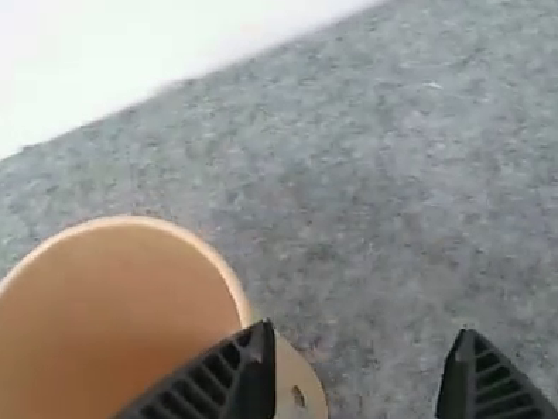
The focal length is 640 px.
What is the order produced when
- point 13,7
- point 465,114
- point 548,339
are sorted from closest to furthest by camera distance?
point 548,339, point 465,114, point 13,7

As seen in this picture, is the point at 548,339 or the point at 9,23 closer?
the point at 548,339

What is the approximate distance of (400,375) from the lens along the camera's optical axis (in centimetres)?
19.8

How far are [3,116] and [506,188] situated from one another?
0.699 ft

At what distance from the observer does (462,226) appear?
211mm

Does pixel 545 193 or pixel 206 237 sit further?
pixel 206 237

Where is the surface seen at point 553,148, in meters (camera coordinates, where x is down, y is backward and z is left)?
(-0.021, -0.211, -0.092)

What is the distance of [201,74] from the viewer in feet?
0.918

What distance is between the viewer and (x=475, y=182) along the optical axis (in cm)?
21.6

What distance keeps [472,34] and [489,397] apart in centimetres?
17.1

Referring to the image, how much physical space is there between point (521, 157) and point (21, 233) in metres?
0.203

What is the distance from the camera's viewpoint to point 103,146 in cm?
28.1

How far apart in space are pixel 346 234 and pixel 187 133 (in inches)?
3.39

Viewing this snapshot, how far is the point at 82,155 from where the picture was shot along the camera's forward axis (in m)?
0.283

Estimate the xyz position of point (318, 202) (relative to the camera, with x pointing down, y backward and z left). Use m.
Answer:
(-0.003, -0.234, -0.015)

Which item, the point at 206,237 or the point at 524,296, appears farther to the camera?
the point at 206,237

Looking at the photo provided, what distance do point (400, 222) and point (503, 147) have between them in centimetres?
4.4

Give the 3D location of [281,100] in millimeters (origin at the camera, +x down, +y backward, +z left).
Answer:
(-44, -259, -1)

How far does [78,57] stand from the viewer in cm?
27.4

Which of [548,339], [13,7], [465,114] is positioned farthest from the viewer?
[13,7]

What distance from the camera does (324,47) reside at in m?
0.264

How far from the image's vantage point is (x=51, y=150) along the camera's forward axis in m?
0.291

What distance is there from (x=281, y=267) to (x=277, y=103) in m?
0.071
